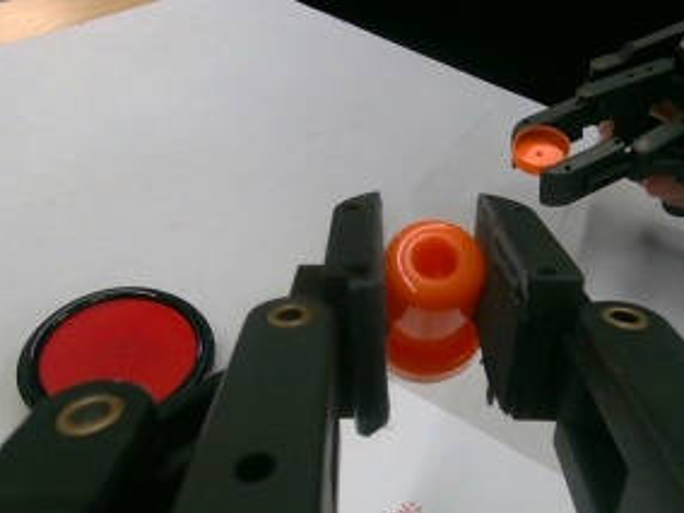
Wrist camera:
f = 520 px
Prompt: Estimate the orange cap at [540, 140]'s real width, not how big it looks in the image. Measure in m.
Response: 0.026 m

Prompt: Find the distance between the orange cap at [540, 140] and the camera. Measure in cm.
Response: 25.0 cm

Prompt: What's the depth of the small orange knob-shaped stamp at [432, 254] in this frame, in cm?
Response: 10.2 cm

